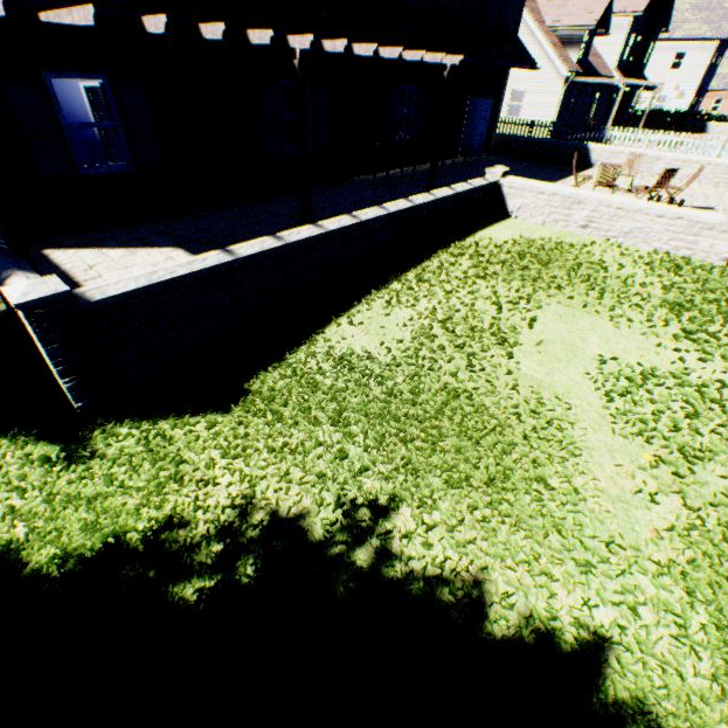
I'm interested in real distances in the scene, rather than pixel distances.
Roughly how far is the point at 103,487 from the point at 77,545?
0.56 m

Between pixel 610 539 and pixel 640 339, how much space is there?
3445mm

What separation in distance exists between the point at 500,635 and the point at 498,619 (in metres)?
0.10

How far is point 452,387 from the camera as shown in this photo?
467cm

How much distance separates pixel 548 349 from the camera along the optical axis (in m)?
5.31

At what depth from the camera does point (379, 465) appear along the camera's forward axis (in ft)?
12.9

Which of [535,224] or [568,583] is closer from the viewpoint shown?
[568,583]

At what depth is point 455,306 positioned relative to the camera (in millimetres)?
6147

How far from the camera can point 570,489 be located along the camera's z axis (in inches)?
142

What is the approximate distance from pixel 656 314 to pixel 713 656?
4917 mm

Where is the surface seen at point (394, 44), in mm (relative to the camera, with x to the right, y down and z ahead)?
(816, -8554, 10098)

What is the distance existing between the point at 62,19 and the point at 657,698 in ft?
29.2

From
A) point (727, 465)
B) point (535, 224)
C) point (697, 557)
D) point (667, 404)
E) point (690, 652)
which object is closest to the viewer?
point (690, 652)

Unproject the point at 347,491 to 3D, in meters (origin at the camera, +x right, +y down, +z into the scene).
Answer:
(-0.16, 1.29, 3.77)

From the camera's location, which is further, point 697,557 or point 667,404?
point 667,404

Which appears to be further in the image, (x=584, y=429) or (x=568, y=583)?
(x=584, y=429)

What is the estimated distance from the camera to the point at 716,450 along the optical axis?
3914 millimetres

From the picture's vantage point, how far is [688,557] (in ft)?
10.2

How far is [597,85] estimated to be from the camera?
26.3m

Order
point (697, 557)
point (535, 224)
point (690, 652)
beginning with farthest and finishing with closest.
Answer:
1. point (535, 224)
2. point (697, 557)
3. point (690, 652)

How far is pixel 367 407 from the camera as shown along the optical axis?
447cm

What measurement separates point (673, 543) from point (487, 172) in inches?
362

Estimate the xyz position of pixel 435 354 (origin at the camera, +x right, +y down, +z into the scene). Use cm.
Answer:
(100, -13, 523)
